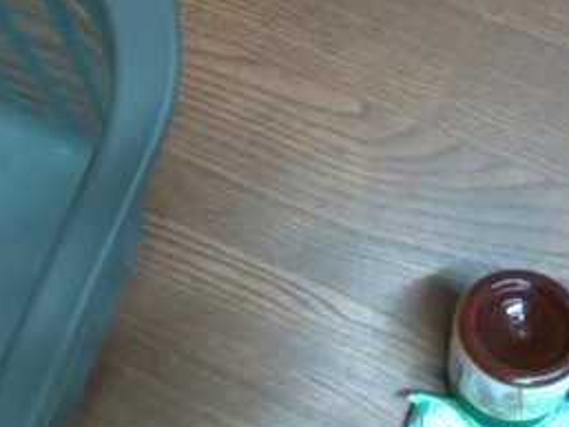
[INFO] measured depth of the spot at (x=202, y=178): 470 millimetres
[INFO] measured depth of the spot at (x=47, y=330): 180 millimetres
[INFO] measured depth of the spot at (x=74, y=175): 441 millimetres
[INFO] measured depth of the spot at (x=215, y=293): 460 millimetres
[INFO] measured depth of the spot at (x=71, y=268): 184 millimetres
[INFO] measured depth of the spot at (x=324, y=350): 458 millimetres
